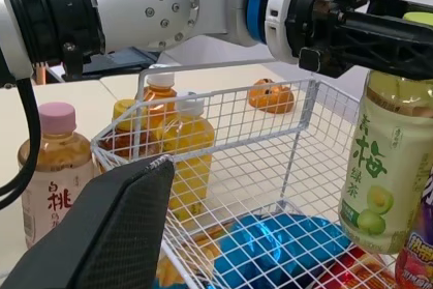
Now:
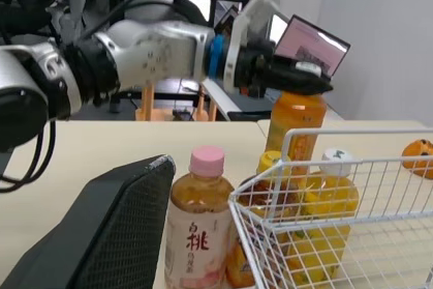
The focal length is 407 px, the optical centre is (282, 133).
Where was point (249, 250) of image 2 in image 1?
hidden
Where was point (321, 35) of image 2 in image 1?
out of view
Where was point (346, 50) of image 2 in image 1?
out of view
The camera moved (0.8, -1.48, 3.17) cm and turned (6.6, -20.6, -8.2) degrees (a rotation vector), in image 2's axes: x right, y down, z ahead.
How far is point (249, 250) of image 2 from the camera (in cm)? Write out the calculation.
Match in image 1: hidden, so can't triangulate
Depth ≈ 24.3 cm
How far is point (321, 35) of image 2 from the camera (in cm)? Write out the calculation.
Match in image 1: out of view, so can't triangulate
Depth ≈ 121.1 cm
